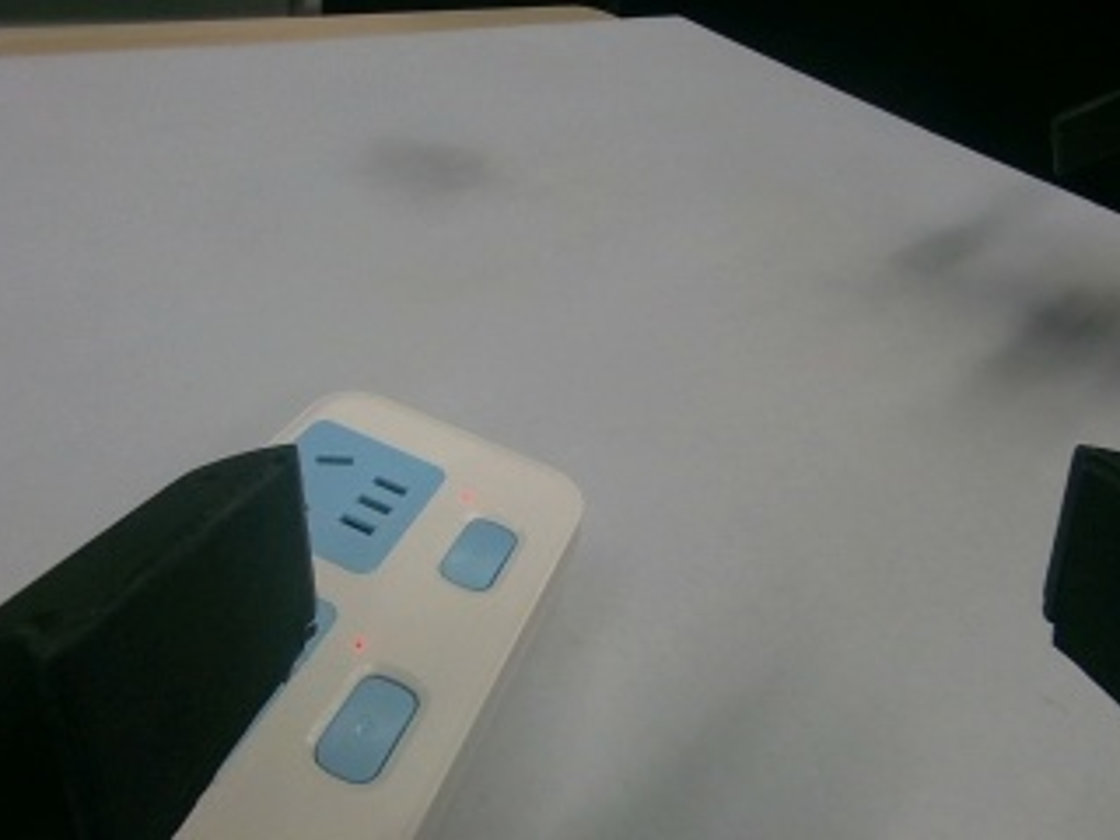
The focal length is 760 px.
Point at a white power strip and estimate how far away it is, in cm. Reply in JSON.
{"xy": [446, 516], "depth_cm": 16.6}
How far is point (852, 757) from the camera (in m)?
0.17
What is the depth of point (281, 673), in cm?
8.3
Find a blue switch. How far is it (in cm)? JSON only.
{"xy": [470, 565], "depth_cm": 15.8}
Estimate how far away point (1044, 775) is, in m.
0.18
